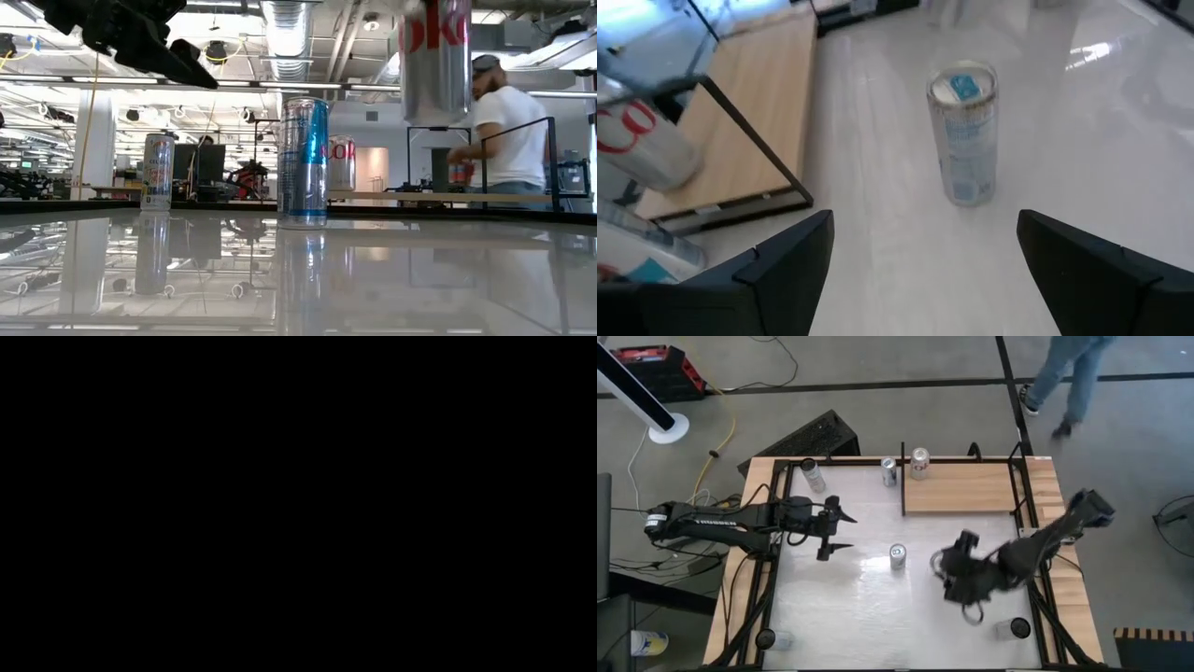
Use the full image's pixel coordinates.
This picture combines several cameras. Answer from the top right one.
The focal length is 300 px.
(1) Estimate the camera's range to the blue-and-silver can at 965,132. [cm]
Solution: 22.2
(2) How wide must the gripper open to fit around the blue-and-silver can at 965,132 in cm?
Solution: 4.8
